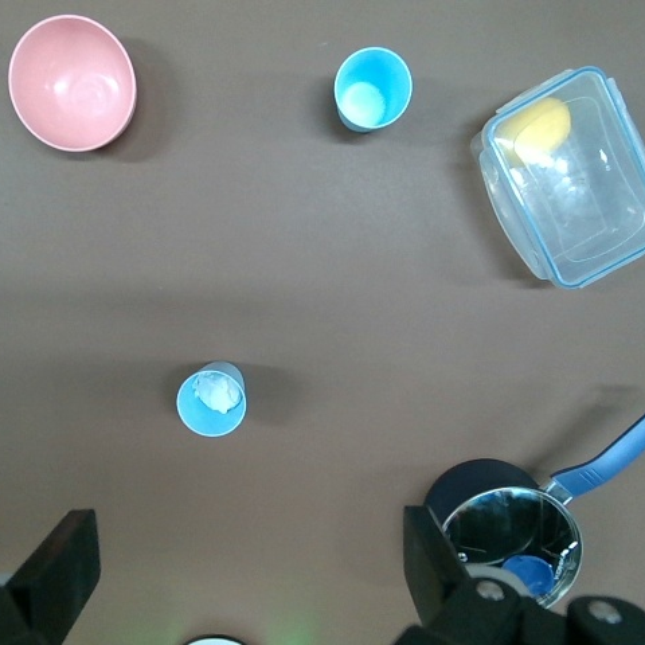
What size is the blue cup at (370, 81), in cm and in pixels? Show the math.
Physical span ≈ 7.9 cm
Opposite edges: (360, 50), (385, 125)
Apparent span = √((385 - 360)² + (125 - 50)²) = 79 px
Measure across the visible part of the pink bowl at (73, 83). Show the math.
Physical span ≈ 13.4 cm
Opposite edges: (12, 102), (131, 63)
Apparent span = √((131 - 12)² + (102 - 63)²) = 125 px
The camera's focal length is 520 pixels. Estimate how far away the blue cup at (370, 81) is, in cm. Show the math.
Depth = focal length · physical span / apparent span = 520 · 7.9 / 79 = 52.0 cm
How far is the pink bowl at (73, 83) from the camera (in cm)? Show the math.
Depth = focal length · physical span / apparent span = 520 · 13.4 / 125 = 55.7 cm
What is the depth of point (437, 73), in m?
0.581
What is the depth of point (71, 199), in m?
0.613
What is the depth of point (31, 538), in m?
0.697
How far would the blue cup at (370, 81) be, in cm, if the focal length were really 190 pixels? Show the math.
Depth = focal length · physical span / apparent span = 190 · 7.9 / 79 = 19.0 cm
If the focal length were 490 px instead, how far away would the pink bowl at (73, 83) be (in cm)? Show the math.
Depth = focal length · physical span / apparent span = 490 · 13.4 / 125 = 52.5 cm
